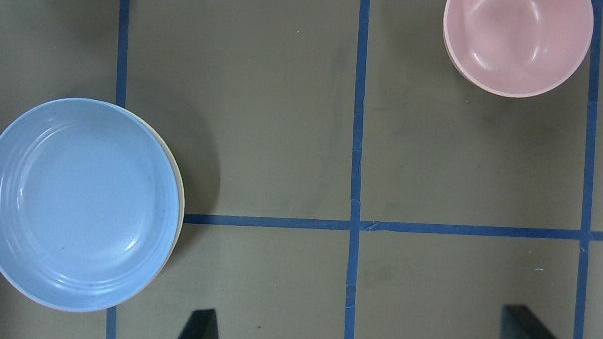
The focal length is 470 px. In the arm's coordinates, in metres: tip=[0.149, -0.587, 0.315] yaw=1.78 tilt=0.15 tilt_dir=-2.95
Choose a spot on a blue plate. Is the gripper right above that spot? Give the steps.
Blue plate: pixel (92, 195)
Where the gripper would land: (335, 217)
Offset right in the image ≈ -0.245 m
Offset up in the image ≈ 0.027 m
Image right, in the arm's axes = (cos(yaw), sin(yaw)) = (cos(1.78), sin(1.78)) = (-0.208, 0.978)
Image up, in the arm's axes = (-sin(yaw), cos(yaw)) = (-0.978, -0.208)
Move = offset right * image right + offset up * image up = -0.245 * (-0.208, 0.978) + 0.027 * (-0.978, -0.208) = (0.025, -0.245) m
Target = tip + move = (0.149, -0.587) + (0.025, -0.245) = (0.174, -0.832) m
Distance to move = sqrt(0.025^2 + (-0.245)^2) = 0.246 m
Lined up (within 0.02 m)? 0.246 >= 0.02, so no
